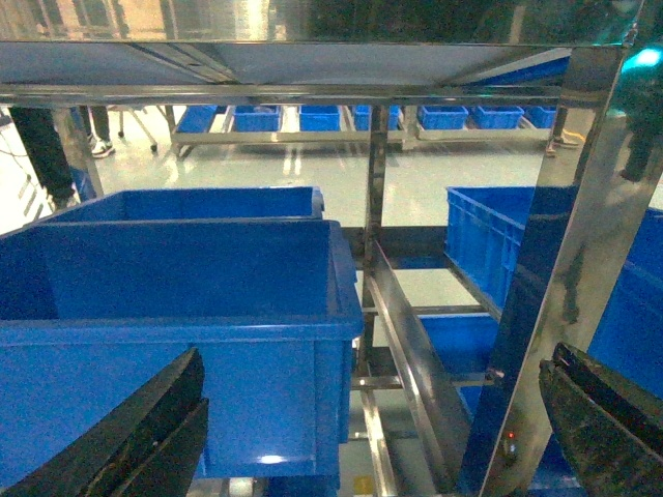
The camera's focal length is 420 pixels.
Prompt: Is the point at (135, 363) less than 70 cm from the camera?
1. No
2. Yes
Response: 2

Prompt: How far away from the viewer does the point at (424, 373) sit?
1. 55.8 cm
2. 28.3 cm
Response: 1

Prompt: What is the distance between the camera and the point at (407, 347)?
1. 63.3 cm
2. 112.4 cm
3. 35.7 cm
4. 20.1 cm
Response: 1

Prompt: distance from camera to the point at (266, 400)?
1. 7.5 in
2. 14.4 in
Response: 2

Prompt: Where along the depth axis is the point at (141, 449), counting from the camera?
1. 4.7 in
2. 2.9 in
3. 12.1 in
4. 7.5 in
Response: 2

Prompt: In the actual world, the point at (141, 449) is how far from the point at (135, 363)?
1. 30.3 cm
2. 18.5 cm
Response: 1

